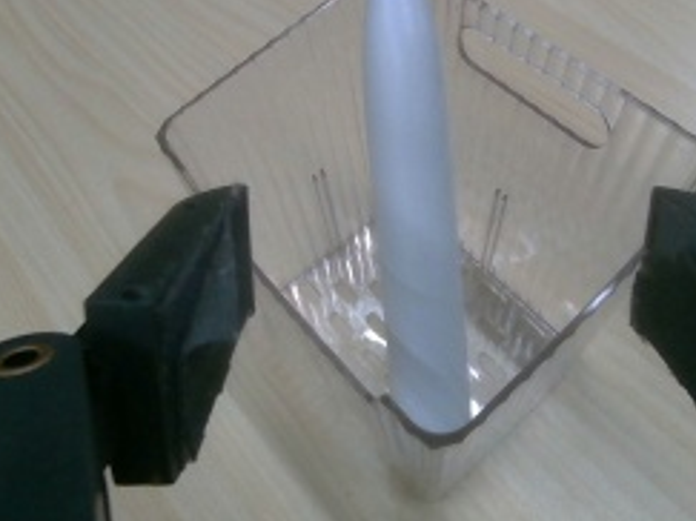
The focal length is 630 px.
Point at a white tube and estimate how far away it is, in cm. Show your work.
Location: (405, 75)
Opposite edges: (368, 139), (448, 132)
Size in pixels = sqrt((448 - 368)^2 + (139 - 132)^2) = 80 px
Real size: about 2.2 cm
Distance from the camera = focal length * real size / size in pixels = 630 * 2.2 / 80 = 17.3 cm
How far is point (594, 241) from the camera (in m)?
0.186
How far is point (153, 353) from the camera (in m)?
0.065
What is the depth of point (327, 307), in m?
0.242
